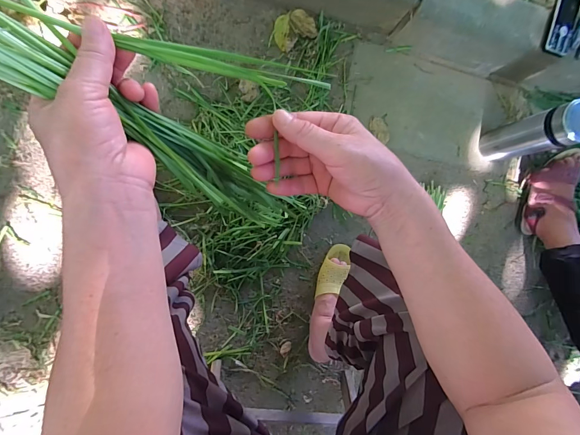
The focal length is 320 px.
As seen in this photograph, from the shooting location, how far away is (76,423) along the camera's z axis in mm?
207

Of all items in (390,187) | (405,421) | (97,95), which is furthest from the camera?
(405,421)

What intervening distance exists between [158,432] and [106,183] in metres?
0.18

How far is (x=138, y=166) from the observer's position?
0.771 ft

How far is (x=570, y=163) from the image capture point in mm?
758

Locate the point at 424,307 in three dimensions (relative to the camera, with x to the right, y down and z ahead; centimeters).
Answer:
(12.4, 8.3, 28.5)

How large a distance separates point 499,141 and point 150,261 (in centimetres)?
85.0

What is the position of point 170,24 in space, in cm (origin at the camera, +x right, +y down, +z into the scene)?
(-25.6, -41.7, 71.1)

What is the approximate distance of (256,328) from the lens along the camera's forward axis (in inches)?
29.26

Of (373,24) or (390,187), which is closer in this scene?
(390,187)

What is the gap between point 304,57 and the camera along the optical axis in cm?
73.9

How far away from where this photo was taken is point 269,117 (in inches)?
11.03

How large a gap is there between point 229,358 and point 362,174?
63.5cm

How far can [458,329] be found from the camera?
26.8 cm

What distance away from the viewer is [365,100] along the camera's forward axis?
2.532ft

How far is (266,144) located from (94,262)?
160 mm

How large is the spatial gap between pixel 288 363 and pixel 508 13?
929 mm

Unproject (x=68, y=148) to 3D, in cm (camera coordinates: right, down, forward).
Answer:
(-14.0, -4.4, 20.8)

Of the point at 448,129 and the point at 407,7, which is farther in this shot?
the point at 448,129

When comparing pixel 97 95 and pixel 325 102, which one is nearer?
pixel 97 95

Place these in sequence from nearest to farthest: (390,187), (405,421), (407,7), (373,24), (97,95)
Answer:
(97,95) → (390,187) → (405,421) → (407,7) → (373,24)

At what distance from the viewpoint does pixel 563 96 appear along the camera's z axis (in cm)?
86.6

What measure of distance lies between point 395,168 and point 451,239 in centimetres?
8.2
